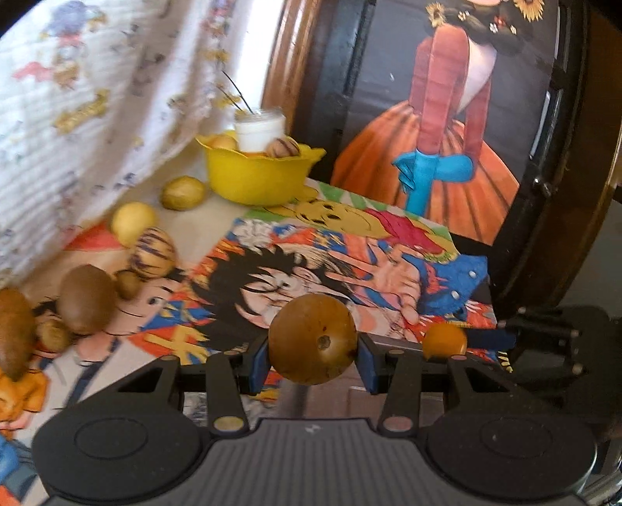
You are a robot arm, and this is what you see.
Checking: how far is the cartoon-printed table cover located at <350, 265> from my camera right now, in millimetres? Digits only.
357
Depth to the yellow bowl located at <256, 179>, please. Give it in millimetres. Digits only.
400
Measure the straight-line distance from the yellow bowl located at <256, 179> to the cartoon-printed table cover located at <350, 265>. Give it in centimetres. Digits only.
18.3
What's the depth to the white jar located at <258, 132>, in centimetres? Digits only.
38.8
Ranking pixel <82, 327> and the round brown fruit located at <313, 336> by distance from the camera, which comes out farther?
pixel <82, 327>
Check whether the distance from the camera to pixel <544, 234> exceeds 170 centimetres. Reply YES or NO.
NO
